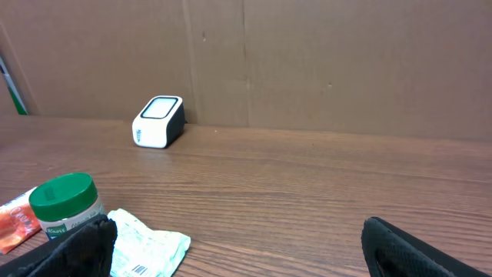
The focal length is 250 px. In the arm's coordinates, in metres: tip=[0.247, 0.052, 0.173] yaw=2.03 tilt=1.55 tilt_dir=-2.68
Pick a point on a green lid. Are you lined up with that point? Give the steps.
Green lid: at (65, 195)
Spot straight below the gripper: below the image
Offset right in the image ≈ -0.212 m
Offset up in the image ≈ 0.155 m
Image right, in the arm's axes = (cos(yaw), sin(yaw)) = (cos(2.03), sin(2.03)) = (-0.443, 0.896)
Image up, in the arm's axes = (-sin(yaw), cos(yaw)) = (-0.896, -0.443)
Move = offset right × image right + offset up × image up = -0.212 × (-0.443, 0.896) + 0.155 × (-0.896, -0.443) = (-0.045, -0.259) m
Target = tip + move = (0.247, 0.052) + (-0.045, -0.259) = (0.202, -0.207) m
Length of the move = √((-0.045)² + (-0.259)²) = 0.263 m
Lined up (within 0.02 m)? 0.263 ≥ 0.02, so no
